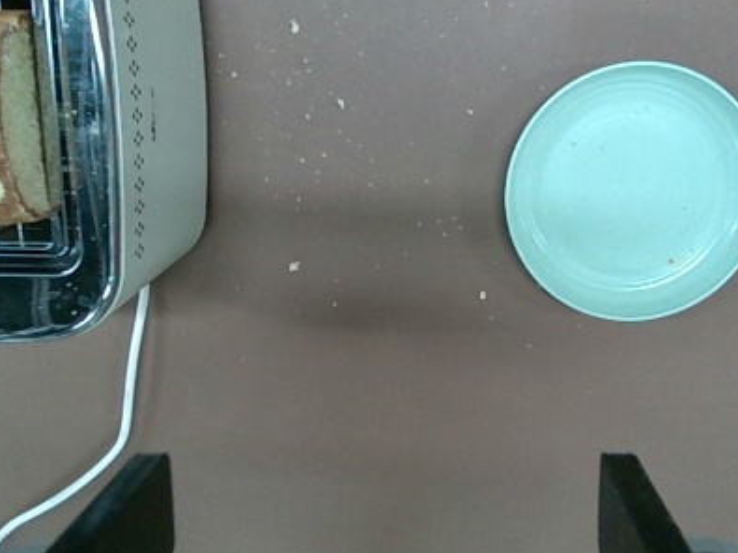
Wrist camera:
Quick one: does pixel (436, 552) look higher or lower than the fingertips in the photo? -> Pixel (436, 552) is lower in the photo.
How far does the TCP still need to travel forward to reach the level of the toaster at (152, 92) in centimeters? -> 27cm in the pointing direction.
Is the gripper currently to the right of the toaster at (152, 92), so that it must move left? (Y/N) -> Y
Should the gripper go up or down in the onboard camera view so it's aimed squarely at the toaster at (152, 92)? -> Go up to aim at the toaster at (152, 92).
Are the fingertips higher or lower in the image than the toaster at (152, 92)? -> In the image, the fingertips appear lower than the toaster at (152, 92).
